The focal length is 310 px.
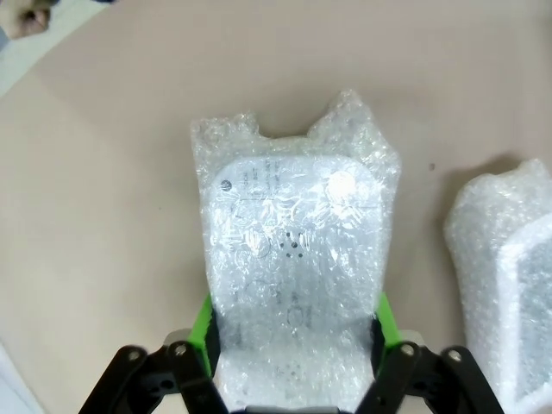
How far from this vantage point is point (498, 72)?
14.2cm

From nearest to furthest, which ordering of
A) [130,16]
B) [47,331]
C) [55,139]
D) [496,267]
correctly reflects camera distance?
[496,267], [130,16], [55,139], [47,331]

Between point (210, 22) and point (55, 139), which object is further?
point (55, 139)

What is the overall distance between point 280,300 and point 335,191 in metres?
0.047

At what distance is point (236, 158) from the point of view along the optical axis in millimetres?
116

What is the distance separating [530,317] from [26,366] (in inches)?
17.74

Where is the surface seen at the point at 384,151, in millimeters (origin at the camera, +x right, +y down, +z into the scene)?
(42, -24, 115)

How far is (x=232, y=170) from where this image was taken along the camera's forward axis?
115mm

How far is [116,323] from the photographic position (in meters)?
0.204

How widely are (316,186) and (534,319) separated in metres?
0.136

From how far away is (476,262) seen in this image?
128 millimetres

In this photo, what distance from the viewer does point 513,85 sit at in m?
0.141

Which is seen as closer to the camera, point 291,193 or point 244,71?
point 291,193

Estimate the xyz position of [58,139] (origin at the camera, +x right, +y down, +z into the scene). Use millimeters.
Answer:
(-158, -54, 184)

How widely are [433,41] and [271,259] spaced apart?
150 mm

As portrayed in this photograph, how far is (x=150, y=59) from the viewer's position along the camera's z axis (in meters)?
0.166

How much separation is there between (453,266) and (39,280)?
1.032ft

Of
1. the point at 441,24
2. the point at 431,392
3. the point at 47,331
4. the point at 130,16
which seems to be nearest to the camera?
the point at 431,392

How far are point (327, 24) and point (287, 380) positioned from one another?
0.183 meters

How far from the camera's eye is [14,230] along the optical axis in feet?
0.673

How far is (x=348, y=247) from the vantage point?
11.3cm

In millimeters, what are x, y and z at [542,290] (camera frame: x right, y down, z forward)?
(134, 38, 113)

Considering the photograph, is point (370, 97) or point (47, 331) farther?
point (47, 331)
